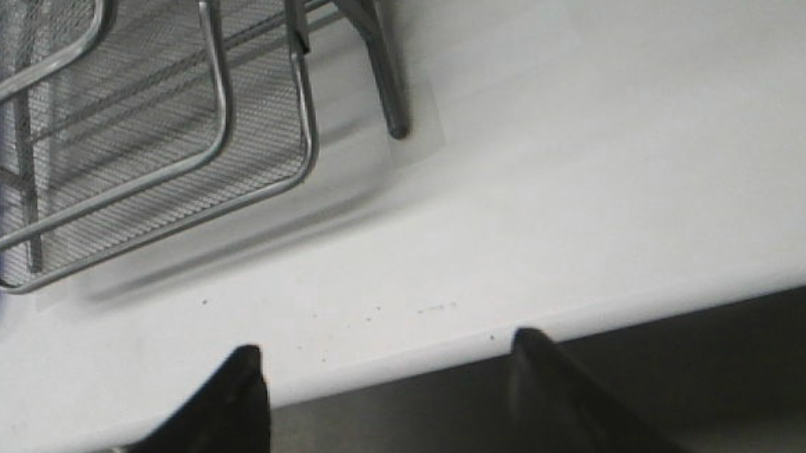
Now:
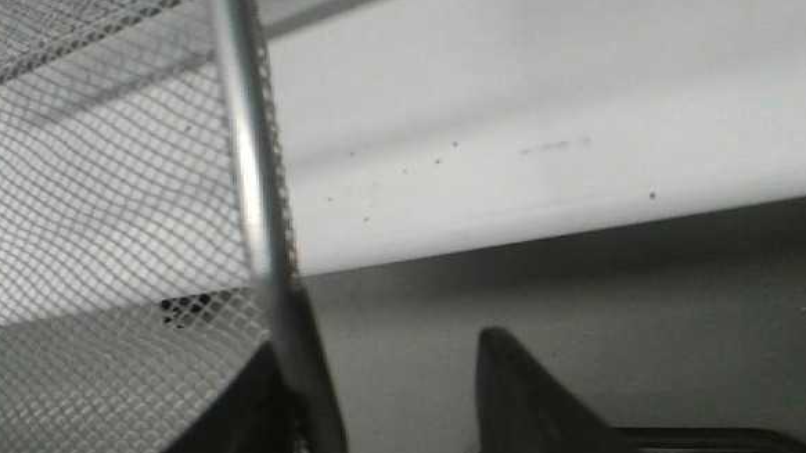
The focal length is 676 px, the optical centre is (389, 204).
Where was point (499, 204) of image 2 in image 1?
[406, 346]
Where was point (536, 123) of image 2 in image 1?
[427, 294]
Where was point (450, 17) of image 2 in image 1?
[376, 229]
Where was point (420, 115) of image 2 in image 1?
[358, 290]
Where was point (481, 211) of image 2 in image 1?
[395, 351]
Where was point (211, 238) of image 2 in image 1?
hidden
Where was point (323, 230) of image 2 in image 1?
[294, 369]
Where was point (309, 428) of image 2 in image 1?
moved
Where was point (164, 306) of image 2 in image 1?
hidden
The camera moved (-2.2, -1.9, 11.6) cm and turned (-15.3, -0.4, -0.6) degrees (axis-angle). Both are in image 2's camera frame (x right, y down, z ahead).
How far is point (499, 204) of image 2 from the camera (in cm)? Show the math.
Match in image 1: (406, 346)
Lens distortion: small
With the camera's turn undone = (406, 346) rotated by (15.3, 0.4, 0.6) degrees = (410, 164)
Parallax in x = 410 − 499 = -89 px
Pixels from centre = 410 − 389 = 21 px
Depth = (focal length × move right − pixels from centre × move ahead) ÷ parallax = (676 × (-2.2) − 21 × 11.6) ÷ (-89) = (-1487.2 − 243.6) ÷ (-89) = -1730.8 ÷ (-89) = 19.4 cm
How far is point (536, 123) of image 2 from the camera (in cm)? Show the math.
Match in image 1: (427, 294)
Lens distortion: small
With the camera's turn undone = (427, 294) rotated by (15.3, 0.4, 0.6) degrees = (432, 113)
Parallax in x = 432 − 536 = -104 px
Pixels from centre = 432 − 389 = 43 px
Depth = (focal length × move right − pixels from centre × move ahead) ÷ parallax = (676 × (-2.2) − 43 × 11.6) ÷ (-104) = (-1487.2 − 498.8) ÷ (-104) = -1986 ÷ (-104) = 19.1 cm
